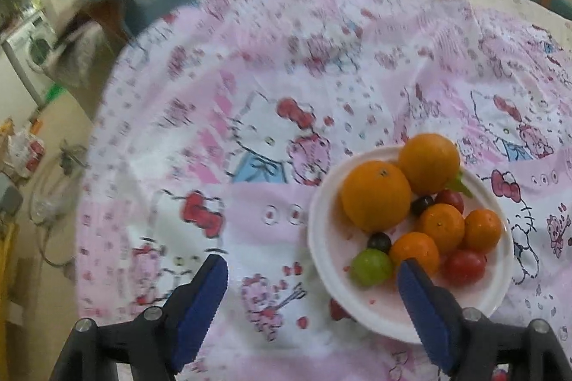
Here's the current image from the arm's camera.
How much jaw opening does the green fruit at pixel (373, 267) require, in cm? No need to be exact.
3cm.
